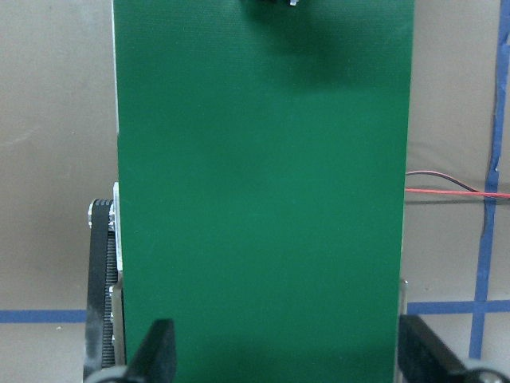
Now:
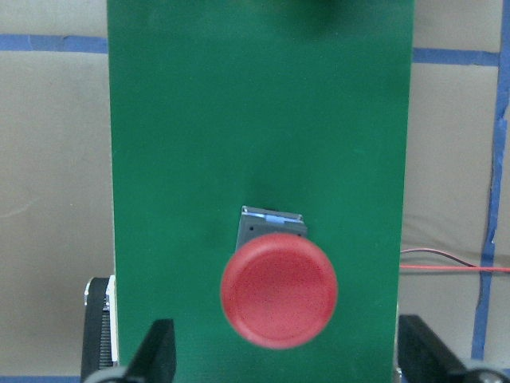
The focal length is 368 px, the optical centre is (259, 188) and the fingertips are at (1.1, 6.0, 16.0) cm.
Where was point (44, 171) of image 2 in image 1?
[44, 98]
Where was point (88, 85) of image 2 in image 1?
[87, 9]
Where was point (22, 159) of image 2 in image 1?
[22, 86]
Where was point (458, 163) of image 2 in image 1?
[461, 90]
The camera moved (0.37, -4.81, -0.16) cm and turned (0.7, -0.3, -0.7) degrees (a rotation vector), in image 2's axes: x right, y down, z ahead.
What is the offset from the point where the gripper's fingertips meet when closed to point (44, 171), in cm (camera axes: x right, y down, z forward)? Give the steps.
Match in image 1: (44, 98)
Lens distortion: small
Corrected for the turn = (44, 98) rotated by (-0.7, 0.3, 0.7) degrees = (48, 100)
Parallax in y = 100 - 171 = -71 px
Pixels from centre = 100 - 188 = -88 px
Depth = (focal length × move down - pixels from centre × move ahead) / parallax = (368 × (-4.81) - (-88) × (-0.16)) / (-71) = (-1770.08 - 14.08) / (-71) = -1784.16 / (-71) = 25.1 cm
Right of the camera = (x - centre x) × depth / focal length = (44 - 259) × 25.1 / 368 = -14.7 cm
Down from the camera = (y - centre y) × depth / focal length = (171 - 188) × 25.1 / 368 = -1.2 cm
From the fingertips = (right, down, depth) - fingertips = (-14.7, -1.2, 25.1) - (1.1, 6.0, 16.0) = (-15.8, -7.2, 9.1) cm
Between the fingers? no
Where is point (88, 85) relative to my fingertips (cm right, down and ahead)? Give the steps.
Match in image 1: (87, 9)
Lens distortion: small
Corrected for the turn = (87, 9) rotated by (-0.7, 0.3, 0.7) degrees = (92, 13)
Parallax in y = 13 - 85 = -72 px
Pixels from centre = 13 - 188 = -175 px
Depth = (focal length × move down - pixels from centre × move ahead) / parallax = (368 × (-4.81) - (-175) × (-0.16)) / (-72) = (-1770.08 - 28) / (-72) = -1798.08 / (-72) = 25.0 cm
Right of the camera = (x - centre x) × depth / focal length = (88 - 259) × 25.0 / 368 = -11.6 cm
Down from the camera = (y - centre y) × depth / focal length = (85 - 188) × 25.0 / 368 = -7.0 cm
From the fingertips = (right, down, depth) - fingertips = (-11.6, -7.0, 25.0) - (1.1, 6.0, 16.0) = (-12.7, -13.0, 9.0) cm
Between the fingers? no
